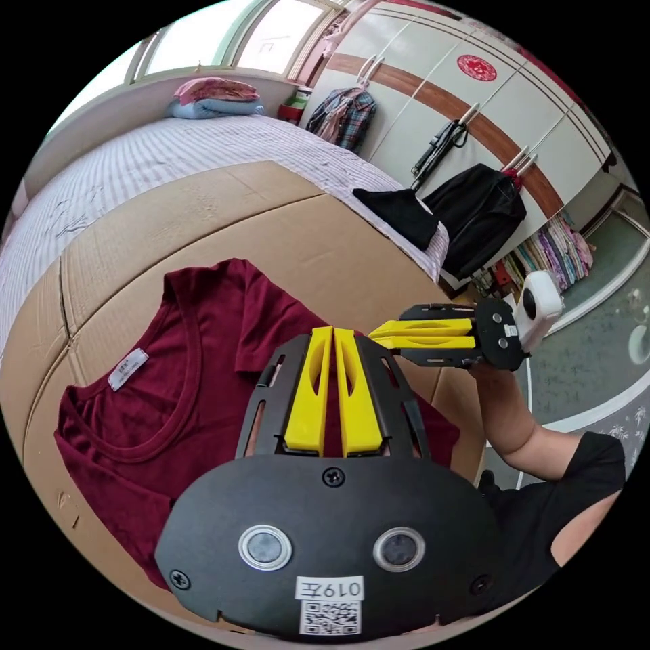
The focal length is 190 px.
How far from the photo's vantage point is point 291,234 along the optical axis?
2.072ft

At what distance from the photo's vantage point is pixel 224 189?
606 millimetres

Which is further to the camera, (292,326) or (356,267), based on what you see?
(356,267)

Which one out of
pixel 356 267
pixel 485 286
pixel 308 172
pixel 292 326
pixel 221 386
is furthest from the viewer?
pixel 485 286

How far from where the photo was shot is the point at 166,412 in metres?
0.28

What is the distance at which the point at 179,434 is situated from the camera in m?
0.27

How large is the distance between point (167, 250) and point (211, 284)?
22.0cm

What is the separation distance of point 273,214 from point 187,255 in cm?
36.6

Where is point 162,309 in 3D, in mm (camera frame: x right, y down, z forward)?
(-398, -50, 352)

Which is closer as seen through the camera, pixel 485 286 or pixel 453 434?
pixel 453 434

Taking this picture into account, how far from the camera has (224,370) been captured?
368 mm

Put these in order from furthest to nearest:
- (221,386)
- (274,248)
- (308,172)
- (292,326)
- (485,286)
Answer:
(485,286) → (308,172) → (274,248) → (292,326) → (221,386)

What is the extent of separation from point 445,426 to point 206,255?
0.91 meters

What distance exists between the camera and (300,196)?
0.77m

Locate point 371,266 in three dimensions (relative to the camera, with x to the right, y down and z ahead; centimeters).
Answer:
(16.7, -25.4, 72.2)

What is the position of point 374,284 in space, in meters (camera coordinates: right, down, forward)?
(0.168, -0.170, 0.682)

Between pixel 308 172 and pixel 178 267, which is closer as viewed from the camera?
pixel 178 267

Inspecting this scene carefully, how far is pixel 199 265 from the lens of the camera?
1.467 ft

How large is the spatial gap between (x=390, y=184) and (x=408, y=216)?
560 millimetres

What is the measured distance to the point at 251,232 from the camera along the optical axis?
22.33 inches

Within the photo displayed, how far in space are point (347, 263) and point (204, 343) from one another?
1.763 ft

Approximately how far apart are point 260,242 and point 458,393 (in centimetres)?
90.3

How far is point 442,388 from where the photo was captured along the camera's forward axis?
2.006 feet
